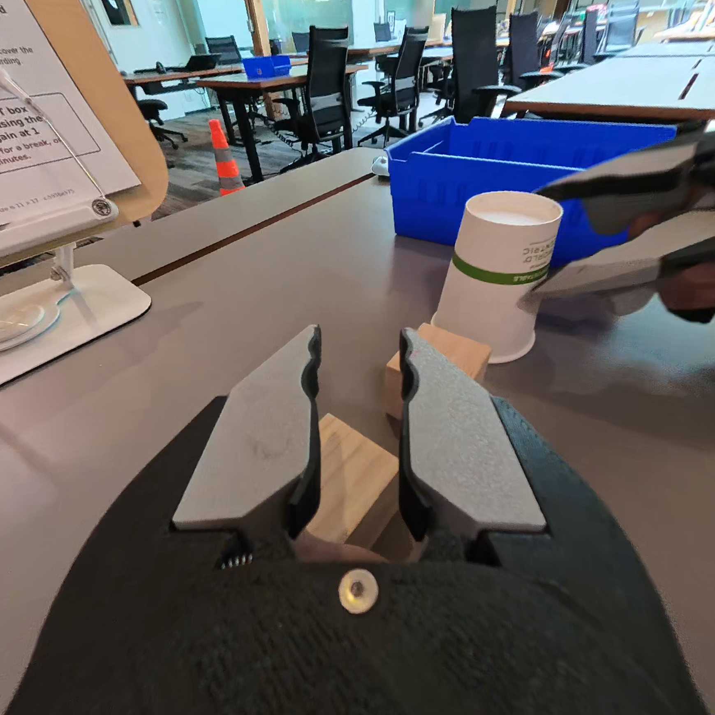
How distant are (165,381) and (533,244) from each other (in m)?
0.30

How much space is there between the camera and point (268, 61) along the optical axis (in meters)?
2.40

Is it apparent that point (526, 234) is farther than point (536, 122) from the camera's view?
No

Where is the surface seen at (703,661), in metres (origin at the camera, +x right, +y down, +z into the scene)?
(0.149, 0.130, 0.139)

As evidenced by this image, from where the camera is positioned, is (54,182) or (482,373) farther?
(54,182)

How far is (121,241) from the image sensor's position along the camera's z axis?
0.48 metres

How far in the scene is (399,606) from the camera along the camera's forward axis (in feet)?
0.16

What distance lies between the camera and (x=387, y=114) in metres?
3.42

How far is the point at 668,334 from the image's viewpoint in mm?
283

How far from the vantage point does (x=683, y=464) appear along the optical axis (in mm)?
201

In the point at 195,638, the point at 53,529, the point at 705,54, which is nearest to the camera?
the point at 195,638

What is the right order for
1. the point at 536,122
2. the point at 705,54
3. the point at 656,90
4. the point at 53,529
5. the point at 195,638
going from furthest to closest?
the point at 705,54 → the point at 656,90 → the point at 536,122 → the point at 53,529 → the point at 195,638

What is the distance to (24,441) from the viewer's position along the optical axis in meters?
0.24

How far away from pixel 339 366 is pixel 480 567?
232mm

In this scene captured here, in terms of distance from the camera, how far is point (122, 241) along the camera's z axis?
48.4 centimetres

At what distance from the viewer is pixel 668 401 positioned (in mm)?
234

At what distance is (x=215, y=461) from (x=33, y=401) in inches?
11.85

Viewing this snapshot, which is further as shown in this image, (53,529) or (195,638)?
(53,529)

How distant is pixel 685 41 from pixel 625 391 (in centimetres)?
614.7

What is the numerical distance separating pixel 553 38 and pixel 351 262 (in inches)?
271.35

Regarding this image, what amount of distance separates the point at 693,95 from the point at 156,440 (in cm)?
205.8

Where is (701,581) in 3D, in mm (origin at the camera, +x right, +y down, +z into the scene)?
(169, 110, 158)

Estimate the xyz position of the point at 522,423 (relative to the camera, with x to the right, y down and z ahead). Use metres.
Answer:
(0.043, 0.017, 0.084)
